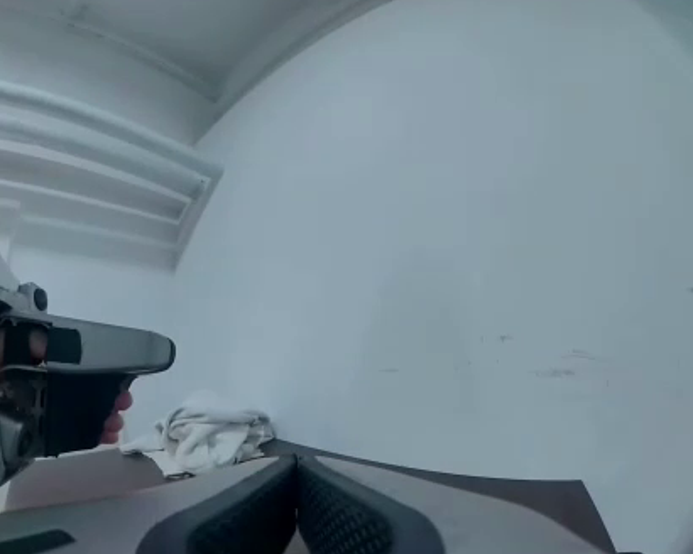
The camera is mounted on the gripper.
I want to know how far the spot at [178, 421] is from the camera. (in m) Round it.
about 0.51 meters
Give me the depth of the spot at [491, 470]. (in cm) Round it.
about 49 centimeters
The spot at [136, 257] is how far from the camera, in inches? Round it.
about 52 inches
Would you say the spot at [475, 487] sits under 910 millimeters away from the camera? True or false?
true
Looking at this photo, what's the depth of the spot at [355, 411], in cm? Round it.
about 69 centimeters
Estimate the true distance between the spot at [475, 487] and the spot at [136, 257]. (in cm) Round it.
about 199 centimeters
